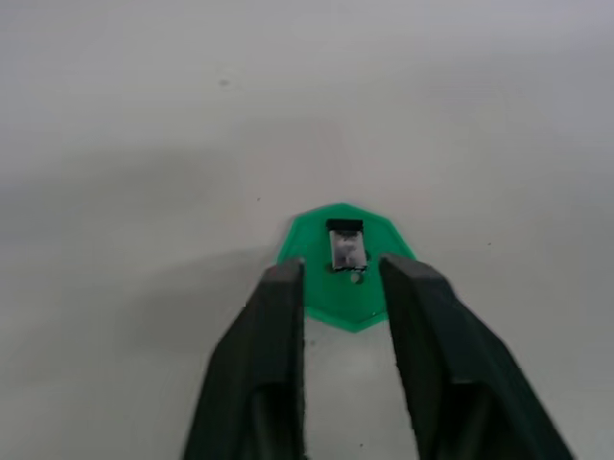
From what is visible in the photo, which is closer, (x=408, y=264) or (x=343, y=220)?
(x=408, y=264)

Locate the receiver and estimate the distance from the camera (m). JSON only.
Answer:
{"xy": [345, 243], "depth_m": 0.129}

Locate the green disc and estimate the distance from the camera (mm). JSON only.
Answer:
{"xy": [343, 264], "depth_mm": 123}

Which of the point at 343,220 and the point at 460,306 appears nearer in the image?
the point at 460,306

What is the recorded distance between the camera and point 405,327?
79 millimetres

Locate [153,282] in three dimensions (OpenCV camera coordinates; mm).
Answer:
(-53, 18, 128)

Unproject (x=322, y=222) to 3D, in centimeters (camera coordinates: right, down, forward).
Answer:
(0.5, -0.2, 13.9)

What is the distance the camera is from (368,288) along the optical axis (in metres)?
0.122

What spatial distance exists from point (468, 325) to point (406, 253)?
0.070 m

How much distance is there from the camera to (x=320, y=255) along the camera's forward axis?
0.129m

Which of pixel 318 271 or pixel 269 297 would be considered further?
pixel 318 271

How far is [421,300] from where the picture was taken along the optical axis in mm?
72

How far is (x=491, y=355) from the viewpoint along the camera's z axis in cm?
6.3

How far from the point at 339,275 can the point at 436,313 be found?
5.8 cm

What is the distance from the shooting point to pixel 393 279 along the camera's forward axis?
0.288ft

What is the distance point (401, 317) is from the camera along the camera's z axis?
0.082 m

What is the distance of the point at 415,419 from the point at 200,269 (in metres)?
0.087

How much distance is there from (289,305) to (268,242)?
7.2cm

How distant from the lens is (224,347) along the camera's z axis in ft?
0.220
